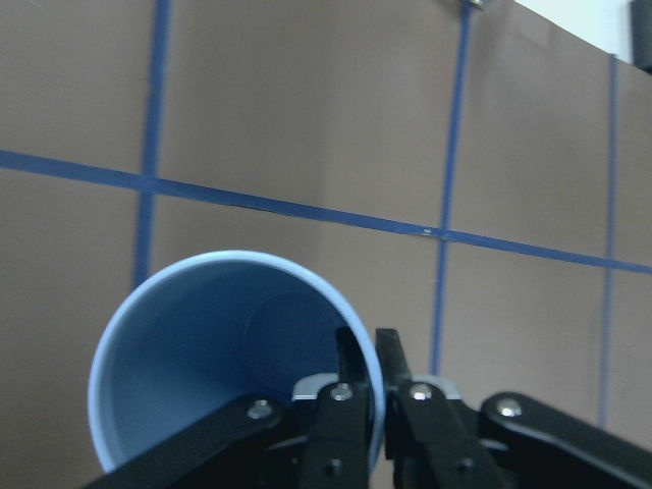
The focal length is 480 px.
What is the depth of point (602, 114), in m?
0.567
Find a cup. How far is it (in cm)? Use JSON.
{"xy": [227, 325], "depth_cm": 20.1}
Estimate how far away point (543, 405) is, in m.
0.106
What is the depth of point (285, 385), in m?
0.231
